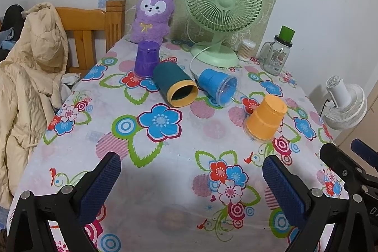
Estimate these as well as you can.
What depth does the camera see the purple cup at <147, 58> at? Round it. 15 inches
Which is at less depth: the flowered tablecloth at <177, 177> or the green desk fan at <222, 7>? the flowered tablecloth
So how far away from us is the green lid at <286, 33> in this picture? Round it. 19 inches
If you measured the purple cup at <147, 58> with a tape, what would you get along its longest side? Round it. 4 inches
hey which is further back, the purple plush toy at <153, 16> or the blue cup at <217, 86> the purple plush toy
